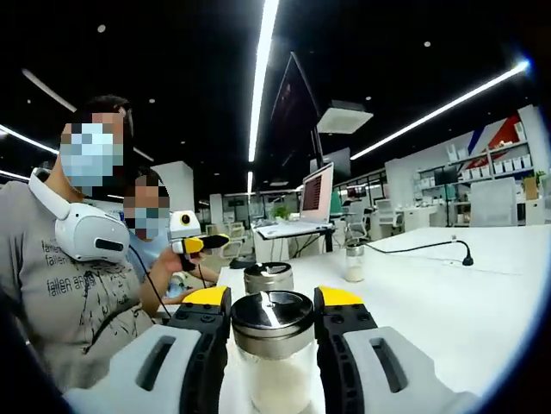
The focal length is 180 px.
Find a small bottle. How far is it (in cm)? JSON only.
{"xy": [355, 249], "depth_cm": 38.7}
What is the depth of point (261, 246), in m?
2.294
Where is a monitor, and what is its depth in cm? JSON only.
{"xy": [318, 183], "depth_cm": 80.5}
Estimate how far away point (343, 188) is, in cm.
503.2
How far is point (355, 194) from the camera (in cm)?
471.7
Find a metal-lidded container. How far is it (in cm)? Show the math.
Position in the image: (272, 275)
Edge pixels: (244, 279), (292, 275)
Apparent span = sqrt((292 - 244)**2 + (279 - 275)**2) = 48 px
True span ~ 5.0 cm
Depth = focal length * true span / apparent span = 180 * 5.0 / 48 = 18.8 cm
